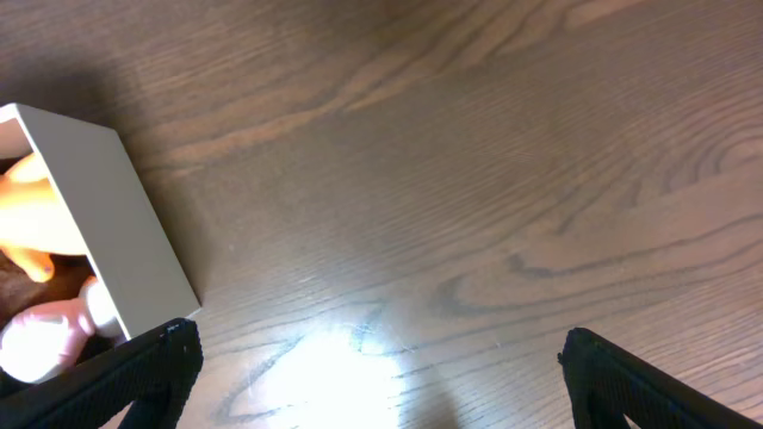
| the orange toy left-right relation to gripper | Left. |
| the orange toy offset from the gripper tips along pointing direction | 18.9 cm. |
